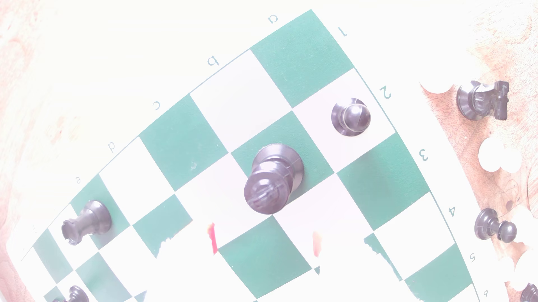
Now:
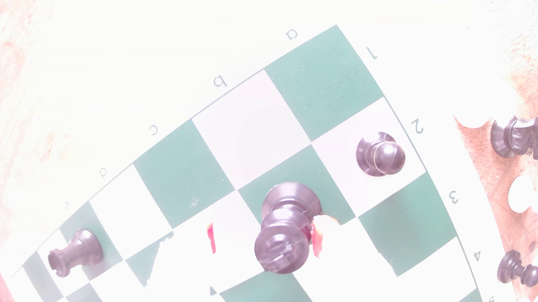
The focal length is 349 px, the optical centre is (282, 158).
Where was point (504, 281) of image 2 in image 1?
[483, 237]
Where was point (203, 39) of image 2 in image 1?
[196, 26]
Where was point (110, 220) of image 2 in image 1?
[118, 189]
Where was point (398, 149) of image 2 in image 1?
[364, 109]
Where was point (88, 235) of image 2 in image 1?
[98, 205]
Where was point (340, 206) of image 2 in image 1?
[320, 163]
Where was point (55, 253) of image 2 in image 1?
[68, 222]
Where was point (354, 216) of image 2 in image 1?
[333, 172]
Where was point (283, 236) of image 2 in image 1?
[267, 181]
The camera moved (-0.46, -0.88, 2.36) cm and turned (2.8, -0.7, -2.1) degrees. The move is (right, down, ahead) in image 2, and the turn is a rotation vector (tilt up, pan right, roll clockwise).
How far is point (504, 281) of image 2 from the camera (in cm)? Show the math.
In image 1: (483, 237)
Lens distortion: too large to triangulate
Estimated depth ≈ 13.8 cm
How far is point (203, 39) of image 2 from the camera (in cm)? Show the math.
In image 1: (196, 26)
Lens distortion: too large to triangulate
Estimated depth ≈ 14.6 cm
